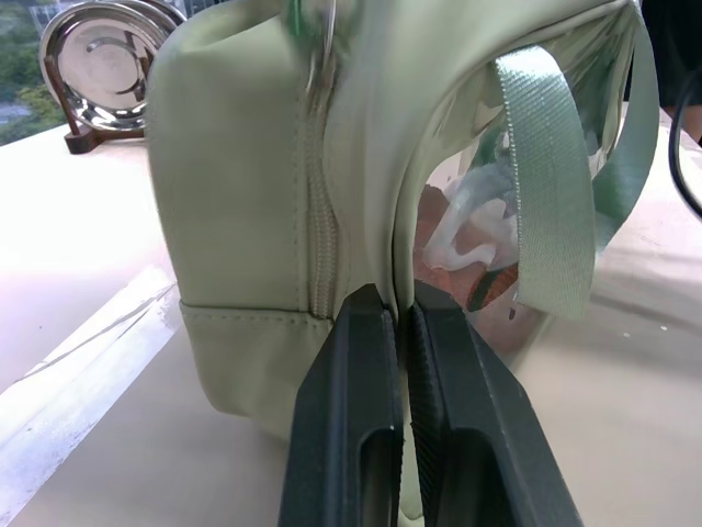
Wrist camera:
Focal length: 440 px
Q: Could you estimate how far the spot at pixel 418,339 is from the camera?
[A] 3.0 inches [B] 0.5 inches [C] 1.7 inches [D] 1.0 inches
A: A
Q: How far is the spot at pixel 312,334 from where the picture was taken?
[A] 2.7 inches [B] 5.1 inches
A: B
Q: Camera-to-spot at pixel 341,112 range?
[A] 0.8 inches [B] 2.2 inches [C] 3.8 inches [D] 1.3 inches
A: C
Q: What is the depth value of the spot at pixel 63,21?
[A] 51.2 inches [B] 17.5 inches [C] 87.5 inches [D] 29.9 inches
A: B
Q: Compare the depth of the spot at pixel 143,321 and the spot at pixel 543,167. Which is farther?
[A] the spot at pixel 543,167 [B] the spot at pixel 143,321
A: B
